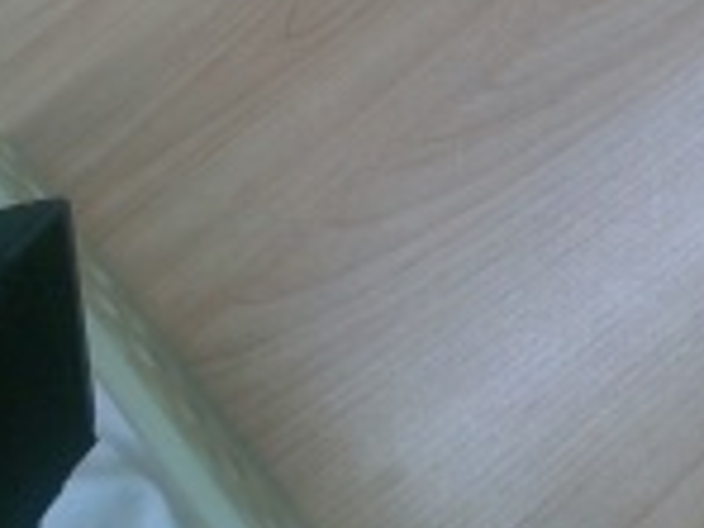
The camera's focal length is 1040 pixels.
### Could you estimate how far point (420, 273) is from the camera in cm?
25.4cm.

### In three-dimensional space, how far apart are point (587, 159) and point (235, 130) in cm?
9.3cm.

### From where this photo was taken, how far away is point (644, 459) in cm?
23.0cm.

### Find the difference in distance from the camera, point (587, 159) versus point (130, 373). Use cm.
7.7cm.

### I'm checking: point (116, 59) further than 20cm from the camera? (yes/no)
Yes.

